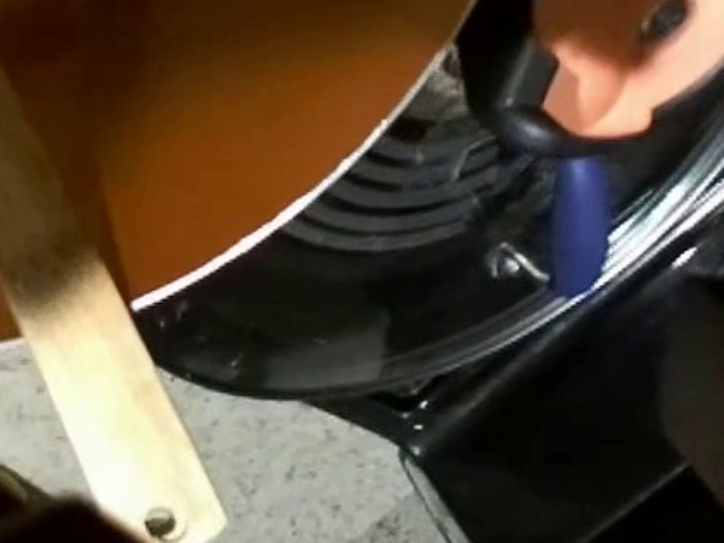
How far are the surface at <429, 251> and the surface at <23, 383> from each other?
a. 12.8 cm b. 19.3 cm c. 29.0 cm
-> b. 19.3 cm
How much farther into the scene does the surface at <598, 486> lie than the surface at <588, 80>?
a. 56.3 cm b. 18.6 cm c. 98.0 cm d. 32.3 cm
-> d. 32.3 cm
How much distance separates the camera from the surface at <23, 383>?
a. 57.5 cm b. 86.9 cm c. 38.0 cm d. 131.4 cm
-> a. 57.5 cm
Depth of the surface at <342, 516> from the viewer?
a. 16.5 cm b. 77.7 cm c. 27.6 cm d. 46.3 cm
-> b. 77.7 cm
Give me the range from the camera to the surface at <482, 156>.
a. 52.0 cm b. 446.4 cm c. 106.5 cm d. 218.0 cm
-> a. 52.0 cm
